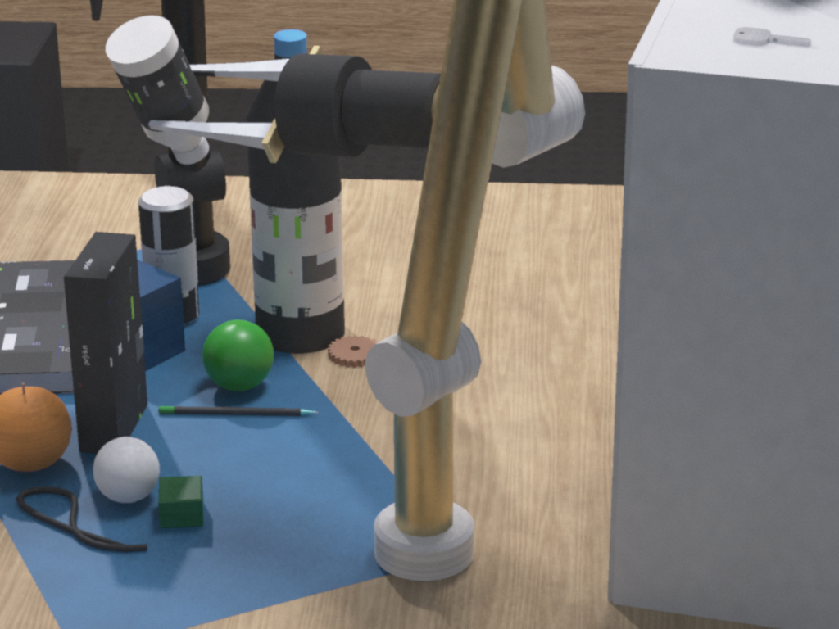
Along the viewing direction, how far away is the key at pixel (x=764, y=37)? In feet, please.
Approx. 5.4 feet.
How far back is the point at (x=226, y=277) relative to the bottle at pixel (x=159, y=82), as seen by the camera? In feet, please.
Approx. 1.6 feet.
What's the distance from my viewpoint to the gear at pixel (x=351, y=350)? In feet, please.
Approx. 7.2 feet.
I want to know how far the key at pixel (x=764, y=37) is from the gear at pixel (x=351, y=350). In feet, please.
Approx. 2.2 feet.
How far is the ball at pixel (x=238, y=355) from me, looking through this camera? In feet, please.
Approx. 6.9 feet.
